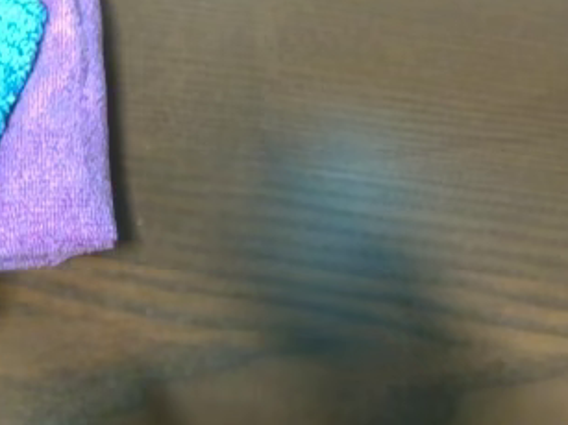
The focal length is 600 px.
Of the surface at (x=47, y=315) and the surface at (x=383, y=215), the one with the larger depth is the surface at (x=383, y=215).
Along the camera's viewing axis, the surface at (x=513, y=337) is 19 cm out.
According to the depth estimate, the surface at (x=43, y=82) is 18 cm from the camera.
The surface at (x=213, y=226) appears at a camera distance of 20 cm.
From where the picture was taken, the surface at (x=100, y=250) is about 19 cm away.
